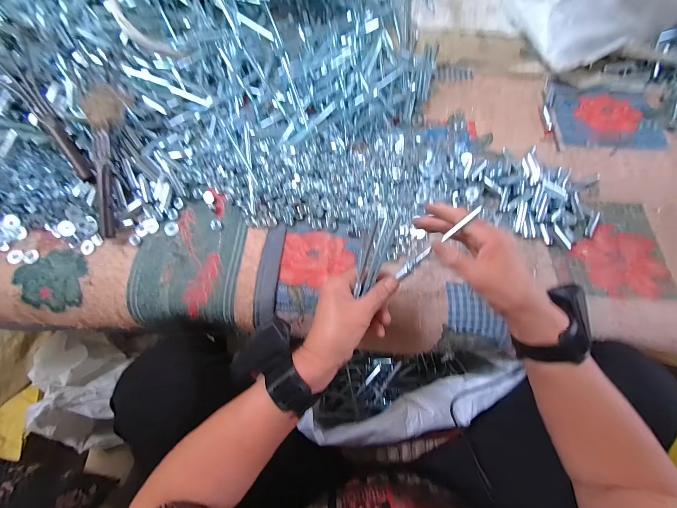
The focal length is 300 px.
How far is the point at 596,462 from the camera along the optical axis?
0.966 feet

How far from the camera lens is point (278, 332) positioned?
299mm

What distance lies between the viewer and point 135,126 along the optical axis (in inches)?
17.90

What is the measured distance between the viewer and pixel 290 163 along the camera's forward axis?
44.1cm

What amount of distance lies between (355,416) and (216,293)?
0.353 metres

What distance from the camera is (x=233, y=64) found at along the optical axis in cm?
50.4

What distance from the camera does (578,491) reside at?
31.4 cm

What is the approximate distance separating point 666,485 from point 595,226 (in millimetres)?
319

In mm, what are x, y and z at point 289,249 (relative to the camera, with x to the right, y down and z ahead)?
(-69, -6, 421)

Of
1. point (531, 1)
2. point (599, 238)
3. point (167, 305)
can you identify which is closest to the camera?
point (167, 305)

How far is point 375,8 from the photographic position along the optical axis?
1.814ft

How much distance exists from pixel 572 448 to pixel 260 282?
1.291 feet

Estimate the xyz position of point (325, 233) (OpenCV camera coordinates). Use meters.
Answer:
(-0.019, -0.030, 0.436)

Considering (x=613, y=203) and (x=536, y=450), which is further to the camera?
(x=613, y=203)

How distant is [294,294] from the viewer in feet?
1.304

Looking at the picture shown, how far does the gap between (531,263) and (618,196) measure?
20.3 cm

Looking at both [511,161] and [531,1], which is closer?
[511,161]

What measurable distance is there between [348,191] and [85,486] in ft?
2.086

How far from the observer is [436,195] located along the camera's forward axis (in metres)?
0.446

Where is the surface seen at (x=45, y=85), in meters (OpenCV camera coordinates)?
(-0.433, -0.249, 0.440)

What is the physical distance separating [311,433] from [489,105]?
607 millimetres

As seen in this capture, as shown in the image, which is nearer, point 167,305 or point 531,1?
point 167,305

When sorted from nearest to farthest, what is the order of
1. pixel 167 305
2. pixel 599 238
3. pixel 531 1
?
pixel 167 305
pixel 599 238
pixel 531 1
